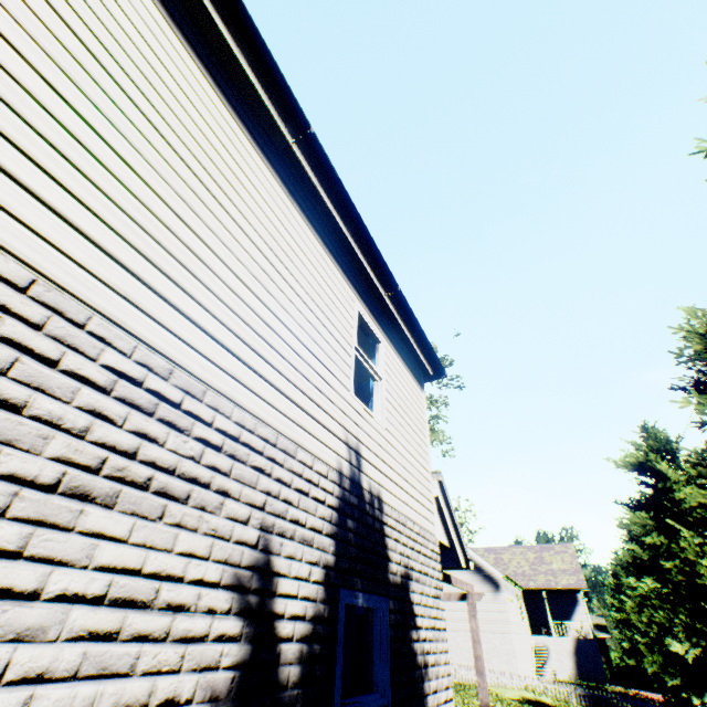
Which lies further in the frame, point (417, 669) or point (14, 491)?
point (417, 669)

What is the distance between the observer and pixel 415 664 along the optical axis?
12.8ft

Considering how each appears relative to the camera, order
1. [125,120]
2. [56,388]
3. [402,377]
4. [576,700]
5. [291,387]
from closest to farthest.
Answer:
1. [56,388]
2. [125,120]
3. [291,387]
4. [402,377]
5. [576,700]

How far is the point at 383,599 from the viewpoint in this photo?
361 cm

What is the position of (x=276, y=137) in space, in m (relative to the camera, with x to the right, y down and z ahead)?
(-0.89, -2.50, 4.09)

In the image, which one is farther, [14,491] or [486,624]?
[486,624]

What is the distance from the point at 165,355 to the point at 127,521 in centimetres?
89

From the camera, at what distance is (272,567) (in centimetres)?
240

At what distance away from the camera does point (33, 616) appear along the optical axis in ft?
4.26

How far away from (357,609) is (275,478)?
2.19m

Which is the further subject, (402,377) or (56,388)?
(402,377)

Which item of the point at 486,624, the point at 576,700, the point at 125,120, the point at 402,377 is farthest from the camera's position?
the point at 486,624

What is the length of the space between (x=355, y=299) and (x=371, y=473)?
7.97 ft

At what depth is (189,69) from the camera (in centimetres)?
304

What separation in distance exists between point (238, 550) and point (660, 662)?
2936 cm

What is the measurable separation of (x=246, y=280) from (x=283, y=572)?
7.38ft

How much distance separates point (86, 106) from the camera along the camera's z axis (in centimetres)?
205

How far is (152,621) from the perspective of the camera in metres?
1.65

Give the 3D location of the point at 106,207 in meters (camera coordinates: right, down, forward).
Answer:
(-1.39, -0.83, 2.00)

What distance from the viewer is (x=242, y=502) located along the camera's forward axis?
231cm

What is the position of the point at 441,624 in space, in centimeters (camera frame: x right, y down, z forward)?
(121, 374, 487)

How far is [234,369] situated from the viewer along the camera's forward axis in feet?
8.44

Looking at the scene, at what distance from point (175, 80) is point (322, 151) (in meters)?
1.78
